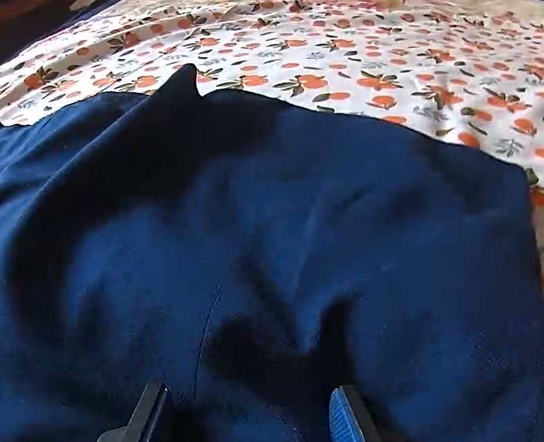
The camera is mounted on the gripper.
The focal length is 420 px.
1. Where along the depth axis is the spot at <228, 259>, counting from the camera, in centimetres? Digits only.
16.6
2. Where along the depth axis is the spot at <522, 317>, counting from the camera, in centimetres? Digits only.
12.6
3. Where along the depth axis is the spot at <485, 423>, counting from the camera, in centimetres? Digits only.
10.1
